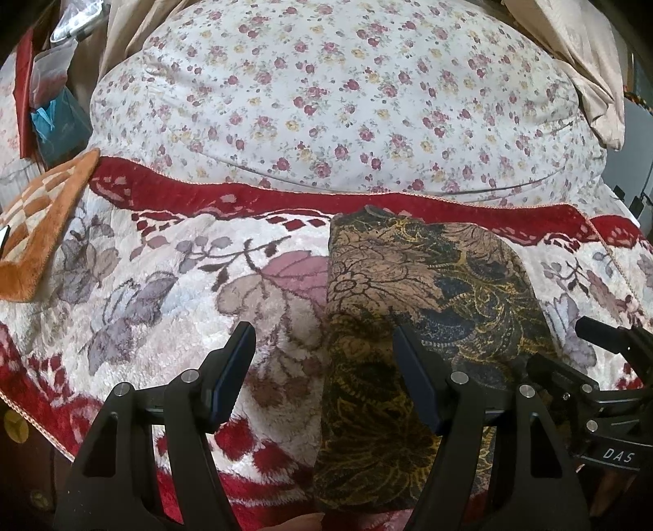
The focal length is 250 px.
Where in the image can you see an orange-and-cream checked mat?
(36, 233)

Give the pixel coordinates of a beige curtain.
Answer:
(588, 69)

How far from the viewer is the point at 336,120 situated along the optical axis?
1.353ft

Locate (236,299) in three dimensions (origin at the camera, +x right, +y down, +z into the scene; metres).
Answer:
(-0.083, 0.030, 0.230)

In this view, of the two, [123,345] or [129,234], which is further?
[129,234]

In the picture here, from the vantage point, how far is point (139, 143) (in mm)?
419

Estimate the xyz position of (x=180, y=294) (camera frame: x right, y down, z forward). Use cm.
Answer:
(-14.8, 2.8, 23.1)

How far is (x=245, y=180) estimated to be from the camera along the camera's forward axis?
457 mm

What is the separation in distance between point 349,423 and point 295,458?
0.059 metres

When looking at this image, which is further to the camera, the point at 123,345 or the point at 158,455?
the point at 123,345

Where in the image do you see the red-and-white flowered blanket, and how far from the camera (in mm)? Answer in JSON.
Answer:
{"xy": [171, 286], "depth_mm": 239}

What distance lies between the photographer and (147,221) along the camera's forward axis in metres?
0.367

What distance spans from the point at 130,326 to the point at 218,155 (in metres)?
0.372

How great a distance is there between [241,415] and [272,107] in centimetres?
49.7

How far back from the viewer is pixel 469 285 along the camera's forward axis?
19.1 centimetres

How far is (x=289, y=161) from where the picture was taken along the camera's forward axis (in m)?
0.437

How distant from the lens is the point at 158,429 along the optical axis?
13.7 centimetres

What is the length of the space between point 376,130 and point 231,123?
11.12 inches

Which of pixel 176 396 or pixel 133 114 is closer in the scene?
pixel 176 396

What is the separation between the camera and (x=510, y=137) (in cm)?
41.2
